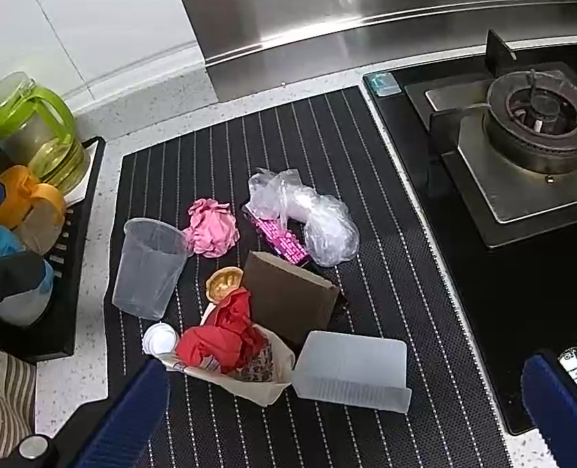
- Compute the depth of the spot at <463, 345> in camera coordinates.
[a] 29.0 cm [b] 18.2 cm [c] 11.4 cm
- [a]
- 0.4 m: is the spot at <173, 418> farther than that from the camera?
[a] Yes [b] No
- [b]
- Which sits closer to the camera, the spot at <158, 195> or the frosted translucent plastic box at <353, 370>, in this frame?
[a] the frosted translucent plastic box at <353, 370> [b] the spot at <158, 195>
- [a]
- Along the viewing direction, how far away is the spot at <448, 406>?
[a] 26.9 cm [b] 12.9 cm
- [a]
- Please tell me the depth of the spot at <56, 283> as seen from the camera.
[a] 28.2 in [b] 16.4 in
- [b]
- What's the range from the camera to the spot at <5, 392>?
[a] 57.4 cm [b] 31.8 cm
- [b]
